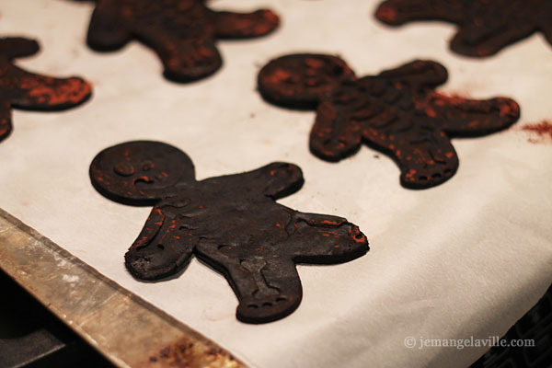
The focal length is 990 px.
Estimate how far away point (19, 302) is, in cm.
38.2
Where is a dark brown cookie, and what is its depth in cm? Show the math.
Position in the image: (223, 224)
Edge pixels: (90, 171), (350, 259)
Size in pixels = √((350 - 90)² + (259 - 171)²) = 274 px
Real size ≈ 10.3 cm
Distance from the camera = focal length × real size / size in pixels = 990 × 10.3 / 274 = 37.2 cm
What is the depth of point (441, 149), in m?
0.41
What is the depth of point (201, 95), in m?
0.46
